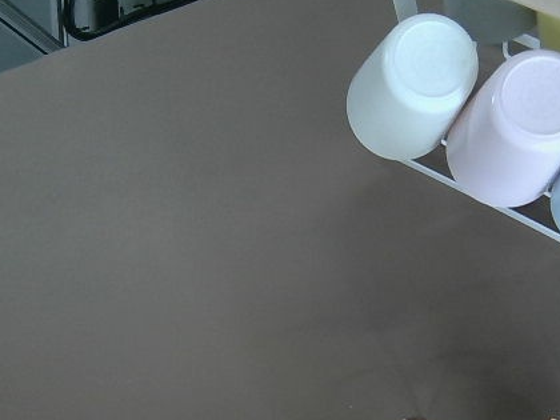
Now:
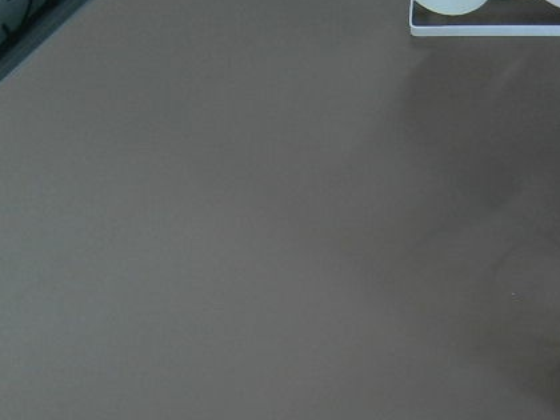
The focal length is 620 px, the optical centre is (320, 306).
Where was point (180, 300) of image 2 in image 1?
[123, 274]
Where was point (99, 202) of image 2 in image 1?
[88, 162]
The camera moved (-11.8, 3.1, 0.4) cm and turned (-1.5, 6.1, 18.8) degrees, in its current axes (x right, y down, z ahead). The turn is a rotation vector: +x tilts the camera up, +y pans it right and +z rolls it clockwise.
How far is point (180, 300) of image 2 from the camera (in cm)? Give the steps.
In image 1: (123, 274)
Lens distortion: small
Corrected for the turn = (123, 274) rotated by (1.5, -6.1, -18.8) degrees = (46, 335)
Disparity in x = 46 − 180 = -134 px
Pixels from centre = 46 − 320 = -274 px
Depth = (focal length × move right − pixels from centre × move ahead) / disparity = (620 × (-11.8) − (-274) × 0.4) / (-134) = (-7316 − (-109.6)) / (-134) = -7206.4 / (-134) = 53.8 cm
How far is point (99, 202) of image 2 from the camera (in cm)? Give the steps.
In image 1: (88, 162)
Lens distortion: small
Corrected for the turn = (88, 162) rotated by (1.5, -6.1, -18.8) degrees = (-30, 236)
Disparity in x = -30 − 99 = -129 px
Pixels from centre = -30 − 320 = -350 px
Depth = (focal length × move right − pixels from centre × move ahead) / disparity = (620 × (-11.8) − (-350) × 0.4) / (-129) = (-7316 − (-140)) / (-129) = -7176 / (-129) = 55.6 cm
